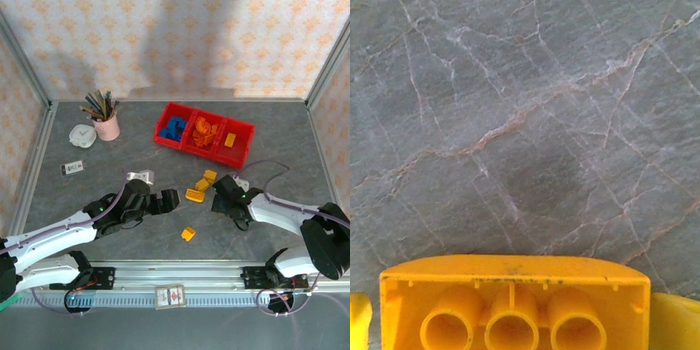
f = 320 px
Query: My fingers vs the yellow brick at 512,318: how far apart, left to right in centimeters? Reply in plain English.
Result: That's 0.1 centimeters to the right.
